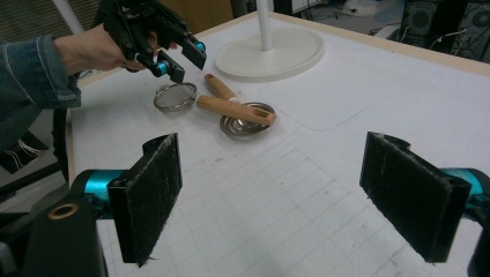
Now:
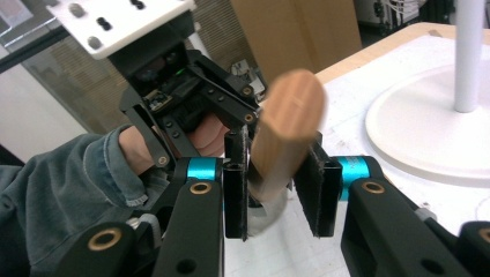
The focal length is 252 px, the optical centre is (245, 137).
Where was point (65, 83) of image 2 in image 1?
out of view
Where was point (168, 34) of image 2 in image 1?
out of view
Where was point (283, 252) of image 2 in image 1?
[154, 126]
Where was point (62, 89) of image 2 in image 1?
out of view
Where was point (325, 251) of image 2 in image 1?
[181, 120]
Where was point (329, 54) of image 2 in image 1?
hidden
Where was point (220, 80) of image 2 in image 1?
moved
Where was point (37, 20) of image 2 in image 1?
out of view
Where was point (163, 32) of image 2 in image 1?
out of view
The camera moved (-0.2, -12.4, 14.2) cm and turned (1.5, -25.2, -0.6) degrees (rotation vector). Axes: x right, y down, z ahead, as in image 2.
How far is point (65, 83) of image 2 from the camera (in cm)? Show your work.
Same point in image 1: out of view, so can't triangulate
Depth ≈ 221.5 cm
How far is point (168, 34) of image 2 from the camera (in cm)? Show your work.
Same point in image 1: out of view, so can't triangulate
Depth ≈ 15.1 cm
